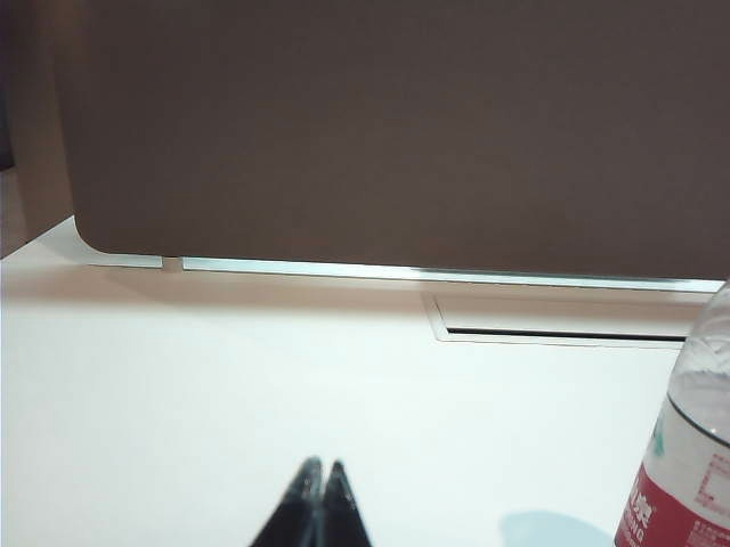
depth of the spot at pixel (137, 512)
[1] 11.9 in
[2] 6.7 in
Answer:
[1]
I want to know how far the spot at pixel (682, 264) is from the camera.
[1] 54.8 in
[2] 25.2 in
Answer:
[2]
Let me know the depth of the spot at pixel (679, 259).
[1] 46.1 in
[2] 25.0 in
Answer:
[2]
